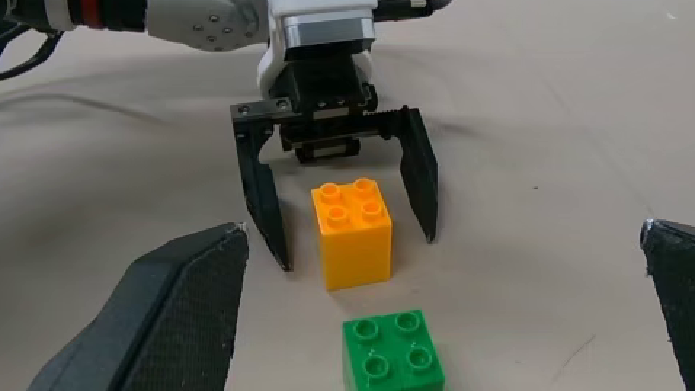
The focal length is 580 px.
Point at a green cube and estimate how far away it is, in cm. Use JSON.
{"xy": [391, 374], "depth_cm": 20.6}
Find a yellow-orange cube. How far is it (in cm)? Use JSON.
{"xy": [351, 228], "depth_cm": 25.8}
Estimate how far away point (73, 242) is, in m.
0.287
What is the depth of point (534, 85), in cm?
43.3
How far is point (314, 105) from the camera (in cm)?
29.7
